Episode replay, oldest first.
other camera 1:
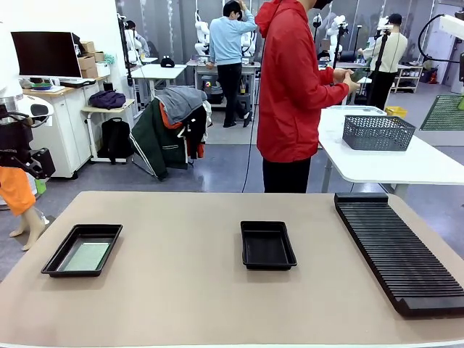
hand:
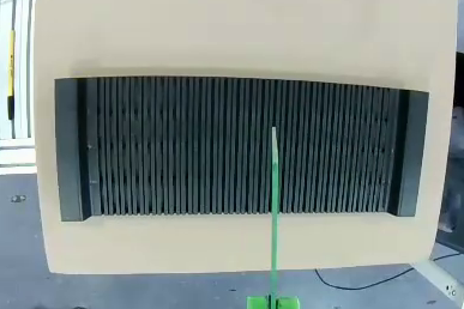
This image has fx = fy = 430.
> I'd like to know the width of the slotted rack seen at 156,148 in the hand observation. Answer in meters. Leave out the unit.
0.178
